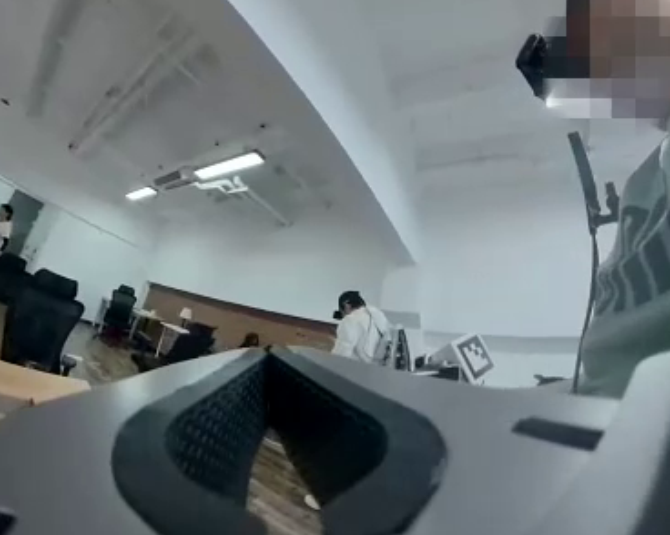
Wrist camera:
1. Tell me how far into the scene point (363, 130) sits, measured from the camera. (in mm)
I'd estimate 1633 millimetres.
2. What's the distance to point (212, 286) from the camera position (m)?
4.361 metres, roughly.
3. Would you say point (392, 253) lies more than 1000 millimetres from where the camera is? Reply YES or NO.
YES
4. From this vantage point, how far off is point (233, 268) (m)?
4.287 metres from the camera.
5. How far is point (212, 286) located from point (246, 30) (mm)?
My estimate is 4231 millimetres.
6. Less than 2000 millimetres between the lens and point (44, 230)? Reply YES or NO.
NO
